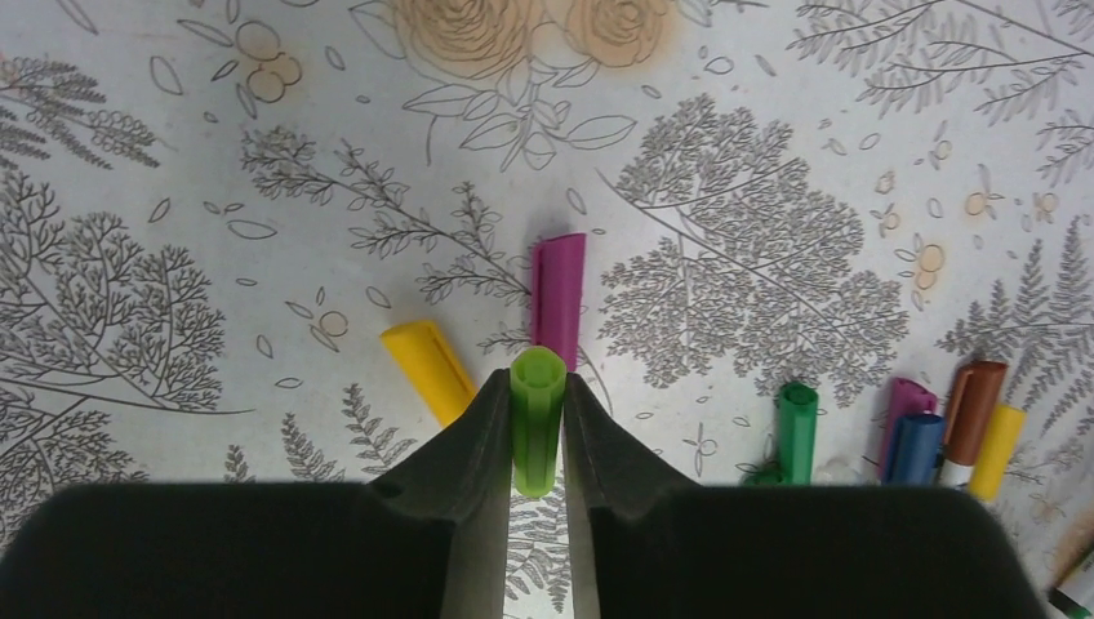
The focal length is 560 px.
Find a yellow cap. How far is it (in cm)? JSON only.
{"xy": [430, 372], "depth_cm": 15.5}
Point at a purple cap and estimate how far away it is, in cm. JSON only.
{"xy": [559, 299], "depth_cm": 15.7}
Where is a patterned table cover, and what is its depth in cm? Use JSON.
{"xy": [194, 194], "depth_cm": 13.6}
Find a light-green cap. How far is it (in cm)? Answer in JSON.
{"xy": [538, 419], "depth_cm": 12.7}
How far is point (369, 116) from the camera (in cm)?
14.1
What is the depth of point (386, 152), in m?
0.144
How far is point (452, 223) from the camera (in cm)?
15.3
